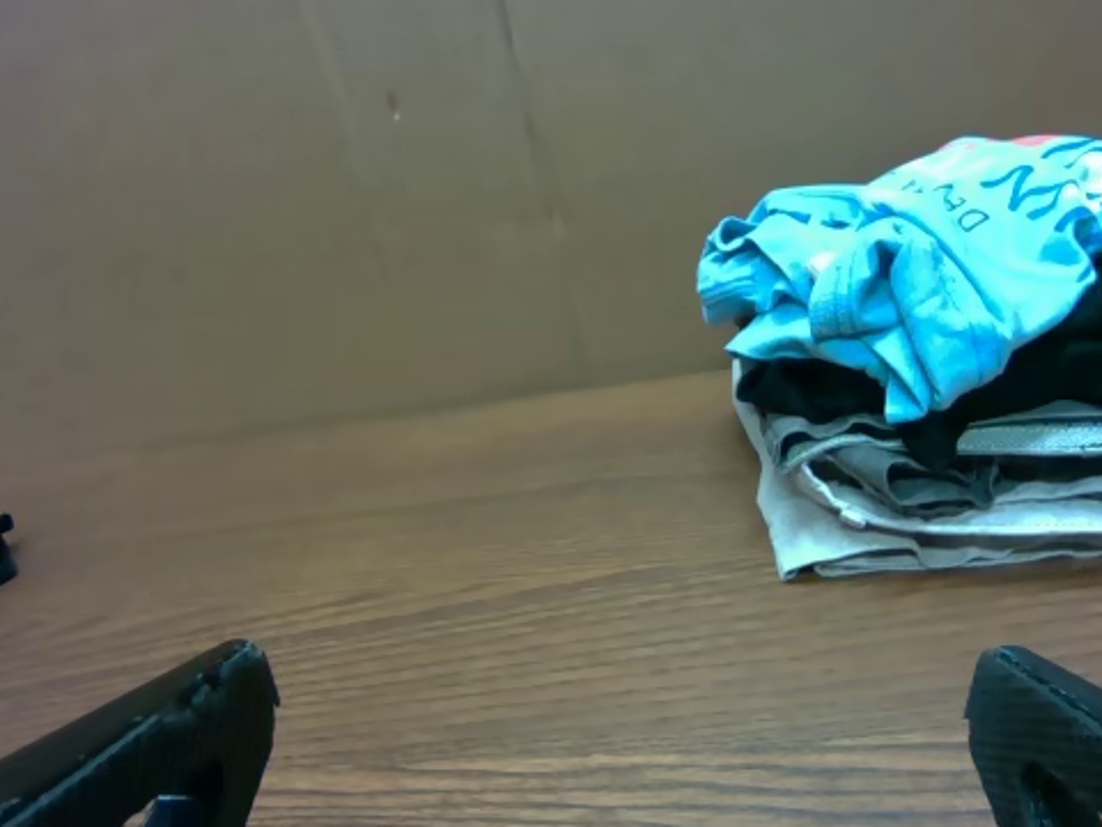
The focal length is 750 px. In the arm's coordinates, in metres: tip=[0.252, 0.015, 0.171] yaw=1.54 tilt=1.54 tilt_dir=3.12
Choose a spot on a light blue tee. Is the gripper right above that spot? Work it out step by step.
Light blue tee: pixel (937, 242)
Spot straight below the gripper: below the image
Gap right in the image ≈ 0.142 m
Gap up in the image ≈ 0.274 m
Image right, in the arm's axes = (cos(yaw), sin(yaw)) = (cos(1.54), sin(1.54)) = (0.031, 1.000)
Image up, in the arm's axes = (-sin(yaw), cos(yaw)) = (-1.000, 0.031)
Move = gap right · image right + gap up · image up = 0.142 · (0.031, 1.000) + 0.274 · (-1.000, 0.031) = (-0.270, 0.150) m
New position = tip + move = (0.252, 0.015) + (-0.270, 0.150) = (-0.018, 0.165) m
Length of the move = √((-0.270)² + 0.150²) = 0.309 m
Lined up (within 0.02 m)? 0.309 ≥ 0.02, so no
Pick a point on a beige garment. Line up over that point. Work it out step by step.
Beige garment: pixel (1064, 481)
Spot straight below the gripper: below the image
Gap right in the image ≈ 0.183 m
Gap up in the image ≈ 0.228 m
Image right, in the arm's axes = (cos(yaw), sin(yaw)) = (cos(1.54), sin(1.54)) = (0.031, 1.000)
Image up, in the arm's axes = (-sin(yaw), cos(yaw)) = (-1.000, 0.031)
Move = gap right · image right + gap up · image up = 0.183 · (0.031, 1.000) + 0.228 · (-1.000, 0.031) = (-0.222, 0.190) m
New position = tip + move = (0.252, 0.015) + (-0.222, 0.190) = (0.030, 0.205) m
Length of the move = √((-0.222)² + 0.190²) = 0.292 m
Lined up before the move (within 0.02 m)? 0.292 ≥ 0.02, so no
